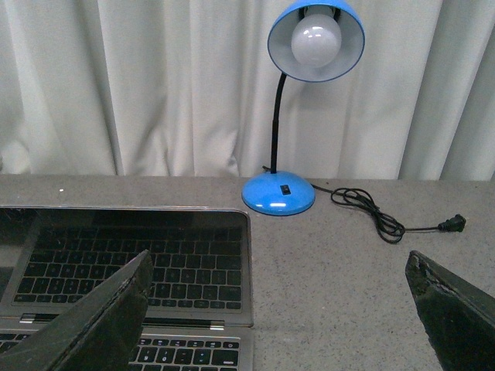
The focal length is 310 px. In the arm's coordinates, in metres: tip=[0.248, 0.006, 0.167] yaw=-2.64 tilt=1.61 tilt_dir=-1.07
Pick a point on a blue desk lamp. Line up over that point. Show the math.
Blue desk lamp: pixel (315, 42)
Where the gripper would land: below the picture
Error right in the picture ≈ 0.071 m
Error up in the picture ≈ 0.324 m
Picture right, in the arm's axes = (cos(yaw), sin(yaw)) = (cos(-2.64), sin(-2.64)) = (-0.877, -0.481)
Picture up, in the arm's axes = (-sin(yaw), cos(yaw)) = (0.481, -0.877)
Move = error right × picture right + error up × picture up = 0.071 × (-0.877, -0.481) + 0.324 × (0.481, -0.877) = (0.094, -0.318) m
Target = tip + move = (0.248, 0.006) + (0.094, -0.318) = (0.342, -0.312) m
Length of the move = √(0.094² + (-0.318)²) = 0.332 m
Already lined up (within 0.02 m)? 0.332 ≥ 0.02, so no
